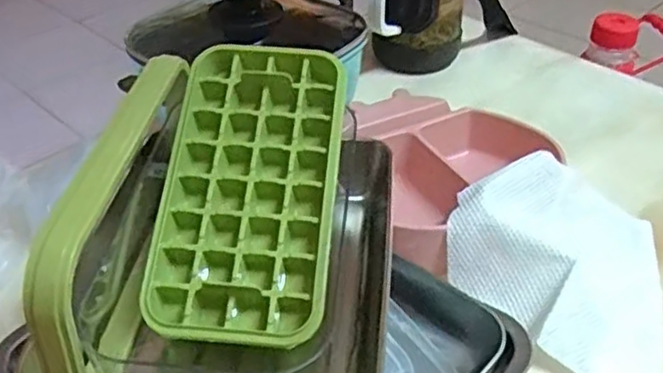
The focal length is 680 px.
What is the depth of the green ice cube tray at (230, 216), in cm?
46.6
